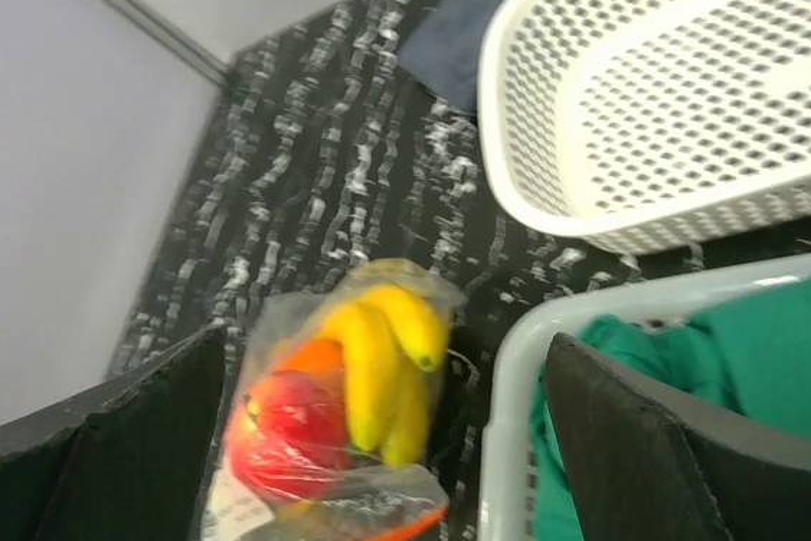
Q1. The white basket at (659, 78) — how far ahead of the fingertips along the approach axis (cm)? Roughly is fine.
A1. around 29 centimetres

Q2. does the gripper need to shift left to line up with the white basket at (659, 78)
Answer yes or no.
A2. no

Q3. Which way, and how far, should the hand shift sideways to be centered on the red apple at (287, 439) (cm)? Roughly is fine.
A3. 6 centimetres left

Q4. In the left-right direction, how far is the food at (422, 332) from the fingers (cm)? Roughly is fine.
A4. 3 centimetres right

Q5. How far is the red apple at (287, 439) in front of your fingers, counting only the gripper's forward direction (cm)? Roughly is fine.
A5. around 6 centimetres

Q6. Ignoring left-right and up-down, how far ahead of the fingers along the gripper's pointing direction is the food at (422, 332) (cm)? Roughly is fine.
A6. around 13 centimetres

